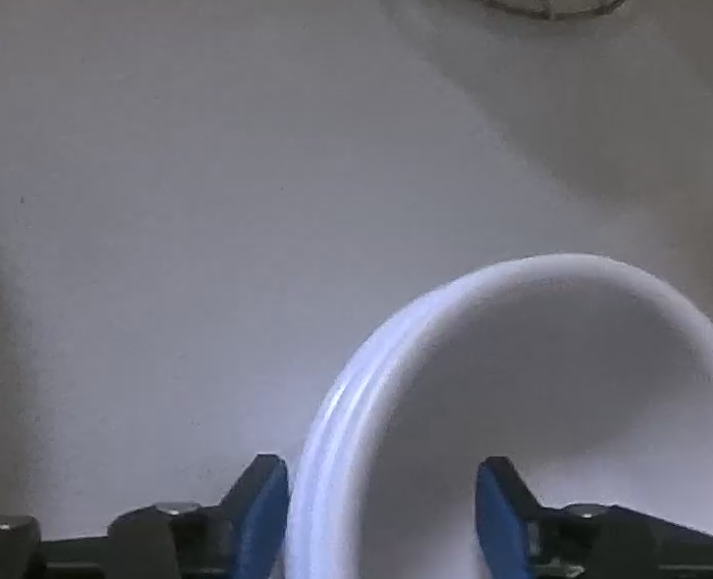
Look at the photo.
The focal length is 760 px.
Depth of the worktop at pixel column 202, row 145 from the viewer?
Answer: 19.3 centimetres or so.
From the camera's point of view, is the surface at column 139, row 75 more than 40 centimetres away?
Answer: No
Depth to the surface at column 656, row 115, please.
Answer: Roughly 27.2 centimetres from the viewpoint.
